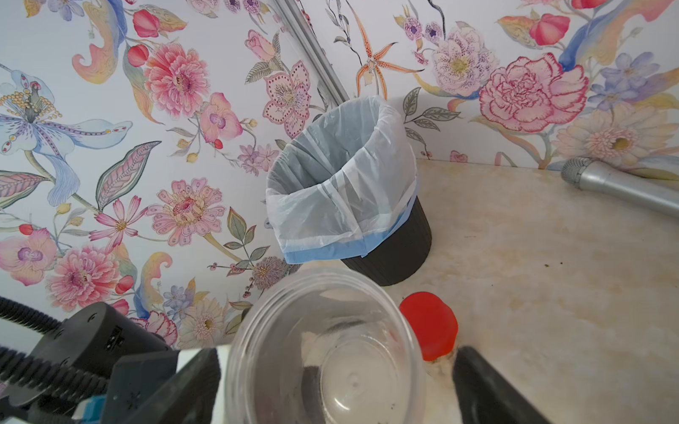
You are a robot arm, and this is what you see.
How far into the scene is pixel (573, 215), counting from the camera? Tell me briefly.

The z-distance from the camera to pixel (573, 215) is 17.9 inches.

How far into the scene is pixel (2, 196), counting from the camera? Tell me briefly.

The z-distance from the camera to pixel (2, 196) is 18.3 inches.

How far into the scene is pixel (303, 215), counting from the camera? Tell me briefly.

The z-distance from the camera to pixel (303, 215) is 15.9 inches.

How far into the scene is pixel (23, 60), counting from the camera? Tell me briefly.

The z-distance from the camera to pixel (23, 60) is 17.5 inches.

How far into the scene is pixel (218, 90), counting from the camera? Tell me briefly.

The z-distance from the camera to pixel (218, 90) is 24.5 inches.

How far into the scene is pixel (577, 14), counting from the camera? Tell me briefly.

The z-distance from the camera to pixel (577, 14) is 13.7 inches.

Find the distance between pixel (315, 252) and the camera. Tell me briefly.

Pixel (315, 252) is at a depth of 16.9 inches.

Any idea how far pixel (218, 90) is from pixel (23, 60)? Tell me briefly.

Straight-line distance, pixel (218, 90) to pixel (23, 60): 11.9 inches.

